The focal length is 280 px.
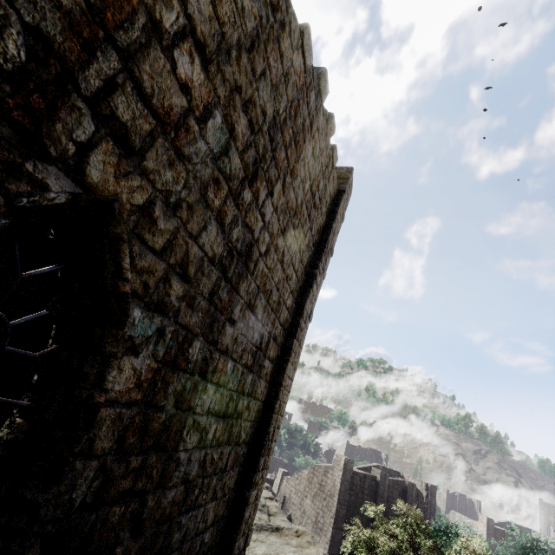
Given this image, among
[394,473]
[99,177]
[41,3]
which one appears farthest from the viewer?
[394,473]

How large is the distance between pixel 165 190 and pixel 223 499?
6.14 metres

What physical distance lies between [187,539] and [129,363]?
152 inches

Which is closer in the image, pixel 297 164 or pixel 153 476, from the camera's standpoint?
pixel 153 476

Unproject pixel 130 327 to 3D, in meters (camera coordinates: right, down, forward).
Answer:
(-1.44, 0.49, 2.73)

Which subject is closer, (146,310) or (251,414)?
(146,310)

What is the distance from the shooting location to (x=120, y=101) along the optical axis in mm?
2154

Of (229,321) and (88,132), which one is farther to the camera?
(229,321)

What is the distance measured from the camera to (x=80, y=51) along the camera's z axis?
1.83 metres

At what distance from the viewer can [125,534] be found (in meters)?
3.17

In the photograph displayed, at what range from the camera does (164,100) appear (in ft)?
8.30

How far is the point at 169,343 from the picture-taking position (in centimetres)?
330

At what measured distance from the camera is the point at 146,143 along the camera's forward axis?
246 cm

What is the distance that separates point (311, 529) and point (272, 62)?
3842 cm

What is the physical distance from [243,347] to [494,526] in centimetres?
6172

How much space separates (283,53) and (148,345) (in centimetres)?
476

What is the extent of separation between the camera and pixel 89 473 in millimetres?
2580

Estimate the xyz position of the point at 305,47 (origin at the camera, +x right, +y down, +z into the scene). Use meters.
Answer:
(0.52, -4.23, 5.09)

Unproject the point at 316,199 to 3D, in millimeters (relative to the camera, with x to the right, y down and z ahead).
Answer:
(1109, -2230, 7973)

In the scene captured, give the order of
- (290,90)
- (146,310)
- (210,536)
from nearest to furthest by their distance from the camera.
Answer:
(146,310), (290,90), (210,536)

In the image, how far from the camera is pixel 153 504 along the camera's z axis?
11.6 feet

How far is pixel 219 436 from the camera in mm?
5035

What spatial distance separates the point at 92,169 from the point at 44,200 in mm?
412
